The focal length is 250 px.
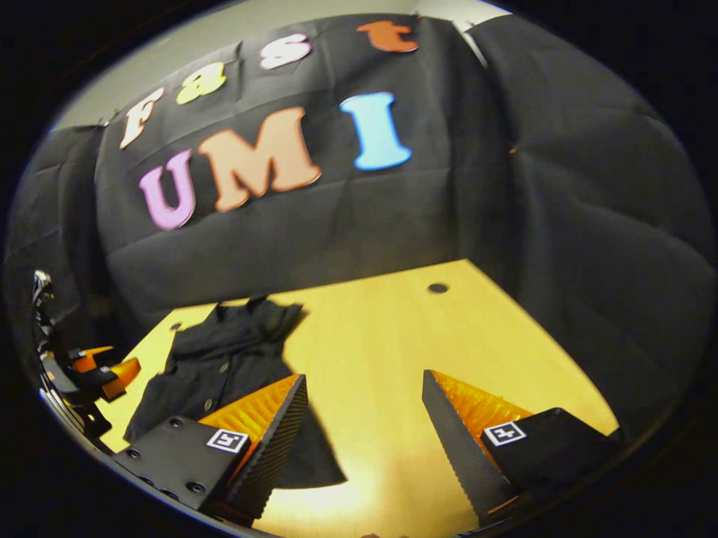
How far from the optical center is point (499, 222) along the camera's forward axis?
0.778 m

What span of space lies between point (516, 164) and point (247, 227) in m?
0.936

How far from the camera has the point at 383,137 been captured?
63.1cm

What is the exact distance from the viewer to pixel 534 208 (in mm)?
687

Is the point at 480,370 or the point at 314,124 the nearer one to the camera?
the point at 480,370

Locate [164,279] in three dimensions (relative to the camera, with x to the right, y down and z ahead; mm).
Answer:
(-742, 20, 730)

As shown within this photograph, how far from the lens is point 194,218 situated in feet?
2.189

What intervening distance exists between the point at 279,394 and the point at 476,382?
36.9 cm

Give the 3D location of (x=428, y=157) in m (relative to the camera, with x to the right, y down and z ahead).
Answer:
(0.211, -0.390, 0.662)

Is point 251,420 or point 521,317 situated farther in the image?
point 521,317

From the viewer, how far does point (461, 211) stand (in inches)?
29.40

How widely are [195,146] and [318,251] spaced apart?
599 millimetres

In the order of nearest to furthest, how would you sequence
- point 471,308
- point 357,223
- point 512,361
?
point 512,361 < point 471,308 < point 357,223

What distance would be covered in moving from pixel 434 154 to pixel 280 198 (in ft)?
1.586

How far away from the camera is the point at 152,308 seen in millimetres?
768

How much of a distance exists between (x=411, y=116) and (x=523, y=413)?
811mm

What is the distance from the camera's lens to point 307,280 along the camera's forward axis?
2.610 ft

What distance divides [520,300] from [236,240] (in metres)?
1.081

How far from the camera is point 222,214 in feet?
2.199

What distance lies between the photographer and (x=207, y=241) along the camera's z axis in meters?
0.697

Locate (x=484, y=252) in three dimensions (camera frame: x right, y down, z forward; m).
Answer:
(0.461, -0.078, 0.829)

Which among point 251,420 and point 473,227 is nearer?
point 251,420

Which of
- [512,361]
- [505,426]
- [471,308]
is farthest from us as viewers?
[471,308]
